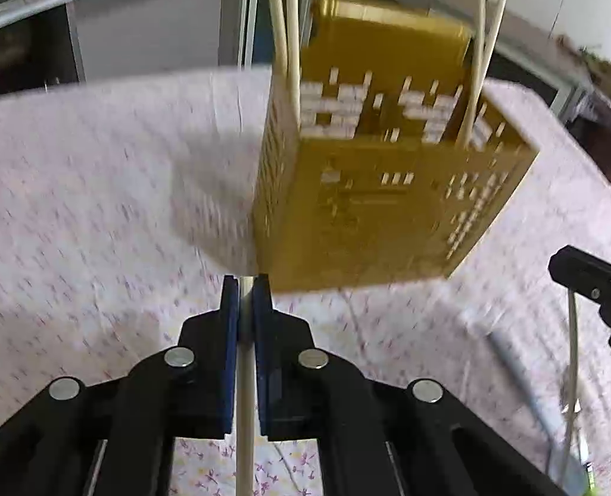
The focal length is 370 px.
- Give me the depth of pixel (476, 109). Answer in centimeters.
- 23.1 cm
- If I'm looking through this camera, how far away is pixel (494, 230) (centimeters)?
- 32.9 cm
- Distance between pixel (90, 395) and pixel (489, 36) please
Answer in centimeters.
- 28.2 cm
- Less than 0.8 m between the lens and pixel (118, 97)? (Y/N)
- Y
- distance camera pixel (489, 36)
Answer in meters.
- 0.200 m
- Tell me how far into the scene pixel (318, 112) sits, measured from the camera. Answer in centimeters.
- 22.2 cm
